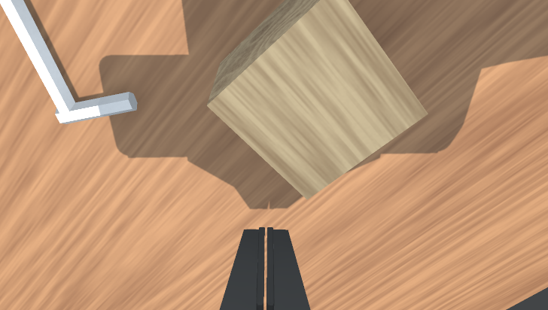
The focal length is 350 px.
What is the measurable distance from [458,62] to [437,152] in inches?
1.26

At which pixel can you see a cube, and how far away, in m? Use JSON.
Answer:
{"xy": [313, 89], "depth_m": 0.074}

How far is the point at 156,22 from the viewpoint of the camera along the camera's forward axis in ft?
0.324

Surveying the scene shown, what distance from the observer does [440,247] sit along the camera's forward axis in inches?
5.85

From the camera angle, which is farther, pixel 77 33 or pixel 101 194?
pixel 101 194

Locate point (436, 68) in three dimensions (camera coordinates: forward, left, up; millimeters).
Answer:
(110, -51, 27)

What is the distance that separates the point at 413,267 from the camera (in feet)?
0.505

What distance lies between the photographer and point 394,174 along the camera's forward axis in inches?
5.06

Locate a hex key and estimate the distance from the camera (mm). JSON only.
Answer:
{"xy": [50, 66], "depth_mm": 99}

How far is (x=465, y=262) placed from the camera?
15.4cm

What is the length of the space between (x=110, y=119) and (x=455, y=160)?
0.121 m

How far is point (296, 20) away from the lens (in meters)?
0.069

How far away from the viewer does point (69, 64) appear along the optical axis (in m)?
0.103

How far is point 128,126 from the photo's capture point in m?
0.114

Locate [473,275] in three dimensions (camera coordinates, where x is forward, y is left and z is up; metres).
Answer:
(0.158, -0.091, -0.055)

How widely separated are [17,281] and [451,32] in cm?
19.1

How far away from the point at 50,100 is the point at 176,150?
4.1 centimetres
